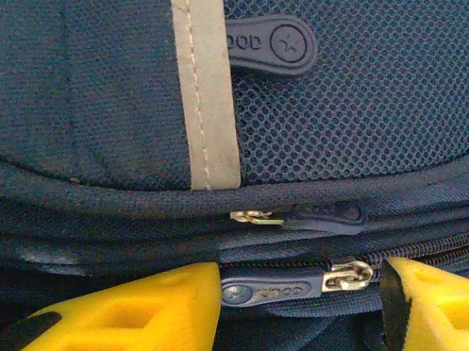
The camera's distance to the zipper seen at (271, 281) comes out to 9 cm.
